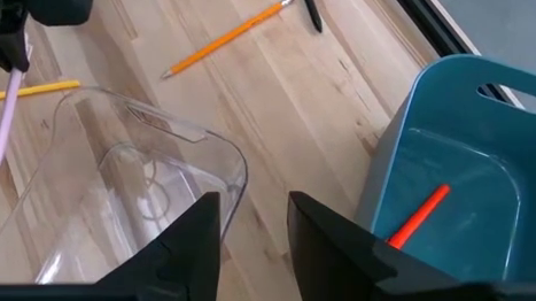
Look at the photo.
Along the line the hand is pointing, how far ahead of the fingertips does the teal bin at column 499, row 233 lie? 8.8 inches.
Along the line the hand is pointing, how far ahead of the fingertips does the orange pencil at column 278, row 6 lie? 15.6 inches.
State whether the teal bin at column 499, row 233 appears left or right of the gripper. Right.
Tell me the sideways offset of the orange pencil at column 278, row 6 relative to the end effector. Right by 2.3 inches.
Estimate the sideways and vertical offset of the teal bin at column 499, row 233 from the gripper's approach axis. Right by 10.6 inches, then down by 6.4 inches.
